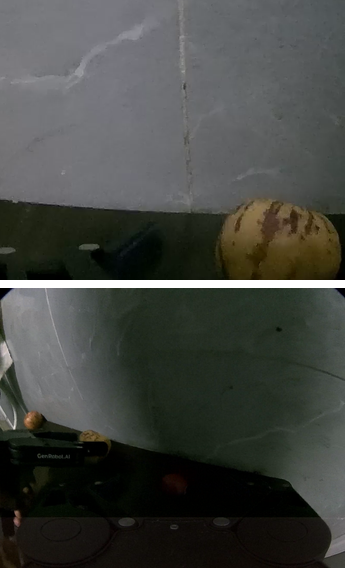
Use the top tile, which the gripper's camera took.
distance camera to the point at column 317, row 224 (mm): 135
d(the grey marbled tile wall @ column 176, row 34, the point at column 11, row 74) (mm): 78
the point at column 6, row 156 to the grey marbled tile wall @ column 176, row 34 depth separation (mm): 58
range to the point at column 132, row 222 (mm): 205
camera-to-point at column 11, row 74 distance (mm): 159
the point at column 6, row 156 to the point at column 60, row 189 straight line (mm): 35
